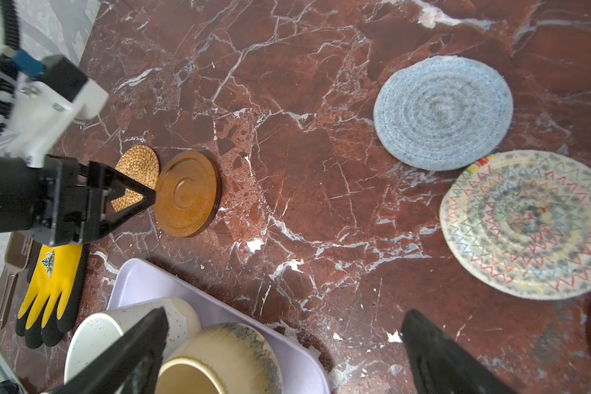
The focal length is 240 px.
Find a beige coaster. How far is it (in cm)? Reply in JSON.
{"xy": [138, 162], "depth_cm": 37.6}
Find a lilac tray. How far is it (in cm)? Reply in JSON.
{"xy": [145, 283], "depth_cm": 32.5}
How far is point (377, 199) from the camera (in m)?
0.232
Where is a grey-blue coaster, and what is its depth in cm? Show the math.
Pixel: (443, 105)
Endpoints: (443, 56), (443, 170)
Size in pixels = 170 − 56 = 114 px
Physical size ≈ 10.6 cm
Depth = focal length × physical size / size in pixels = 240 × 10.6 / 114 = 22.3 cm
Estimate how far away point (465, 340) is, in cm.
18.7
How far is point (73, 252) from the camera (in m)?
0.370
